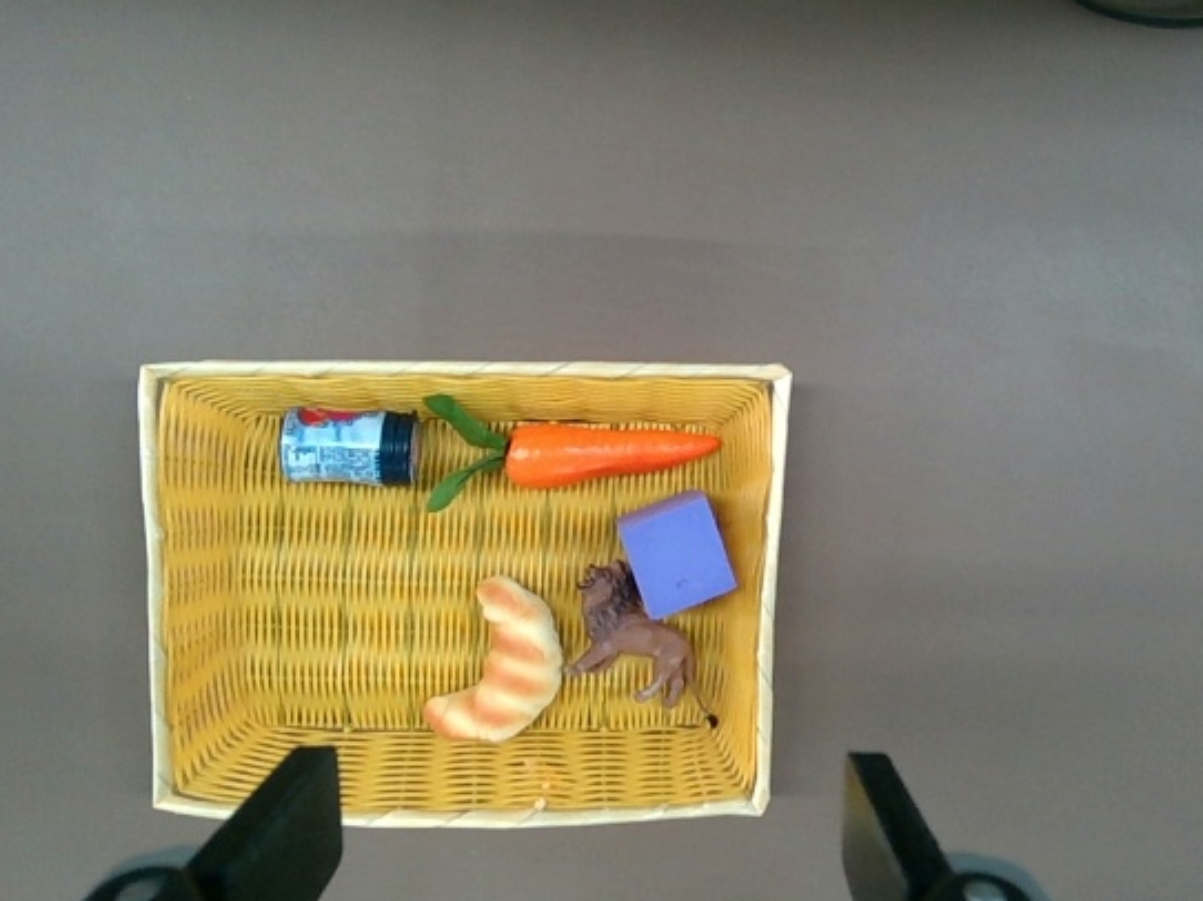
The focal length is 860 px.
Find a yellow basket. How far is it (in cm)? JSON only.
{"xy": [189, 586], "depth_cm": 54.2}
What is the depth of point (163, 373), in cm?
50.1
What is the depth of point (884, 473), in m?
0.610
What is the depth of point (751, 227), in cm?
58.9
